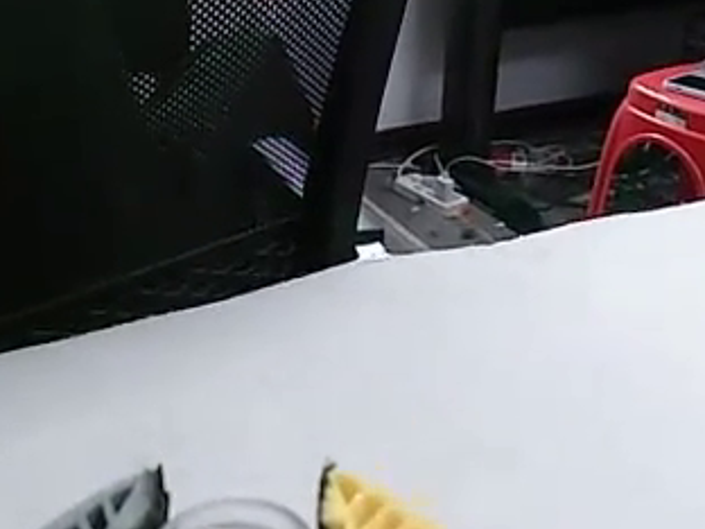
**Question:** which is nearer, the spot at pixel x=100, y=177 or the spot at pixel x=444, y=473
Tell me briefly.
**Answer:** The spot at pixel x=444, y=473 is in front.

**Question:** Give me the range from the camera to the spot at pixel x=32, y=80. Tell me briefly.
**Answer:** 0.474 m from the camera.

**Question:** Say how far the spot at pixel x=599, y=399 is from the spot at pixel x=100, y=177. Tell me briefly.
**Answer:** 0.294 m

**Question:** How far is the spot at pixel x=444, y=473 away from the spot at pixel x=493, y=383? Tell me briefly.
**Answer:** Somewhere around 0.050 m.

